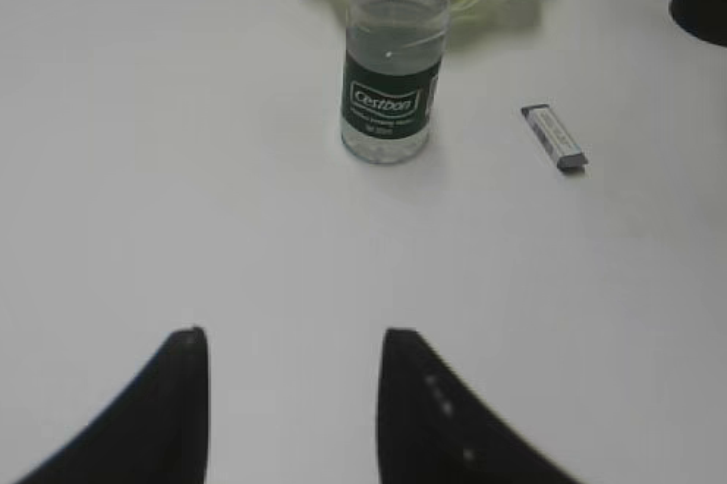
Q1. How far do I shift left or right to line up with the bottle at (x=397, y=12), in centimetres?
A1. right: 6.2 centimetres

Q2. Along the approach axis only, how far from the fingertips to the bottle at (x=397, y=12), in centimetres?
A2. 30.1 centimetres

